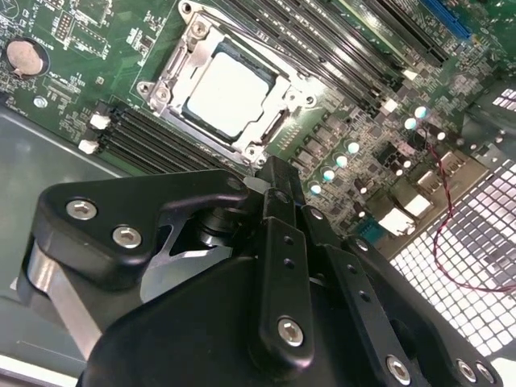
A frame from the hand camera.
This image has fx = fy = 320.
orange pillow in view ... No.
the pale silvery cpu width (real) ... 44 mm.
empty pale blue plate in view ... No.
